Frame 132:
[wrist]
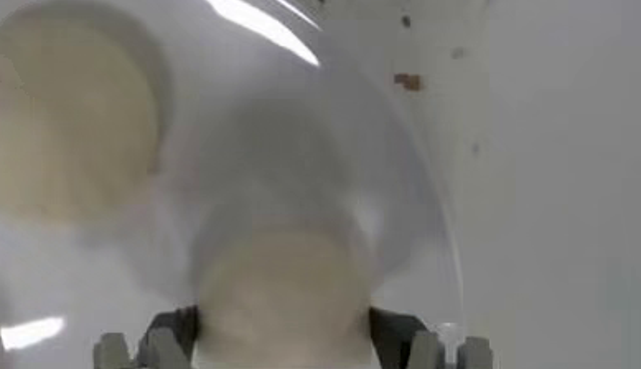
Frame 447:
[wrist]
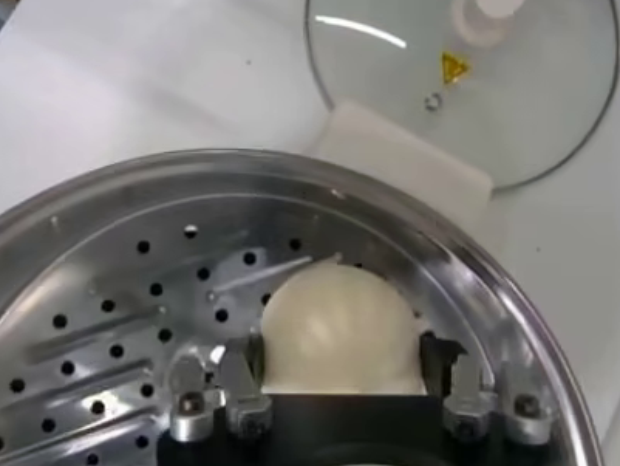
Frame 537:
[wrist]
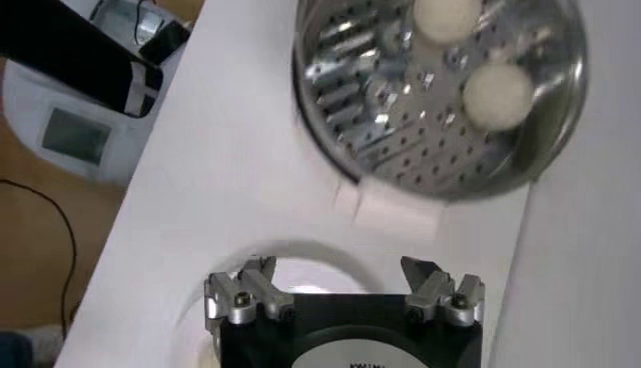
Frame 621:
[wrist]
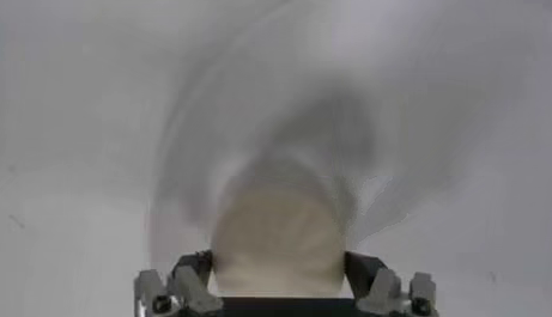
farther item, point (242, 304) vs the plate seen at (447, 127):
The plate seen at (447, 127).
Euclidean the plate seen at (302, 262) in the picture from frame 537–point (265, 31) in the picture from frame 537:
36 centimetres.
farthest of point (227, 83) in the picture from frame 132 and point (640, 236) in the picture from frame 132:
Point (640, 236) in the picture from frame 132.
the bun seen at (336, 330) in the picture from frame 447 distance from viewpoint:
23 centimetres.
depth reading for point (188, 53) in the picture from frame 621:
25 centimetres.
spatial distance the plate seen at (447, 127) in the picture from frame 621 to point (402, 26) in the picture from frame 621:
6 centimetres.
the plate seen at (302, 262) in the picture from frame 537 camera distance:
46 centimetres.
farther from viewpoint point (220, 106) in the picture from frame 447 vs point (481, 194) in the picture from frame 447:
Point (220, 106) in the picture from frame 447.
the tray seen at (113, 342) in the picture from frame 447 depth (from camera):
25 centimetres.
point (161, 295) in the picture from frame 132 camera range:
23 centimetres.
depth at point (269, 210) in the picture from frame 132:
24 centimetres.
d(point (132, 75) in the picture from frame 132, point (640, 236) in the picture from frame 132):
27 centimetres.
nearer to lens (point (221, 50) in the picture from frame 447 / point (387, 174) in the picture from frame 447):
Point (387, 174) in the picture from frame 447.
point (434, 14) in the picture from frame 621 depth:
23 centimetres.
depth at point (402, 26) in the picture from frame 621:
24 centimetres.
